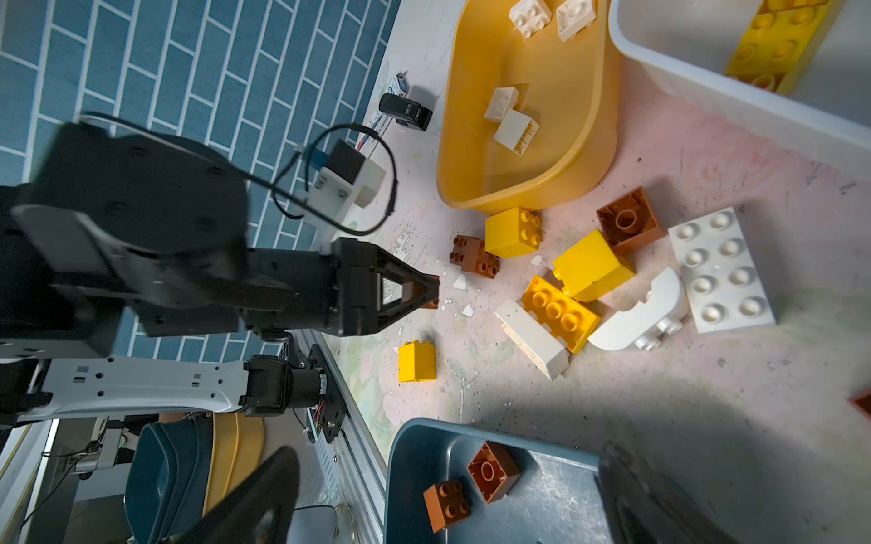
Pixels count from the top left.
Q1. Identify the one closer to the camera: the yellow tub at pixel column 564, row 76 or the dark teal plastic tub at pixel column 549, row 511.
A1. the dark teal plastic tub

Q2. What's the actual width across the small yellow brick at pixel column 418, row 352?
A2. ~42 mm

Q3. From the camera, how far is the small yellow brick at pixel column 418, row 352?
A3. ~353 mm

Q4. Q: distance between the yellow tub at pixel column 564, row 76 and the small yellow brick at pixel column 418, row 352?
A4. ~306 mm

